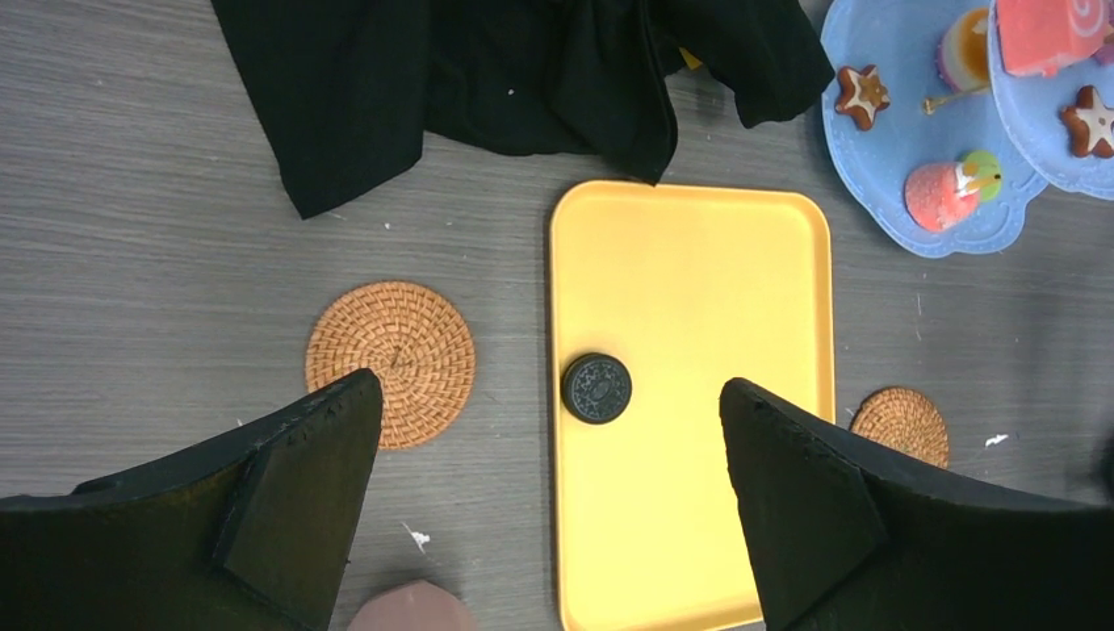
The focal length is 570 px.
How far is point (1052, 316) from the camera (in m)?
0.522
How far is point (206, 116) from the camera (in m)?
0.306
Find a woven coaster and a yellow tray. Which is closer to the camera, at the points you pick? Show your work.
Woven coaster: pixel (392, 329), depth ≈ 33.2 cm
Yellow tray: pixel (690, 268), depth ≈ 39.9 cm
Depths: 33.2 < 39.9
Answer: woven coaster
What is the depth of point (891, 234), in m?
0.436
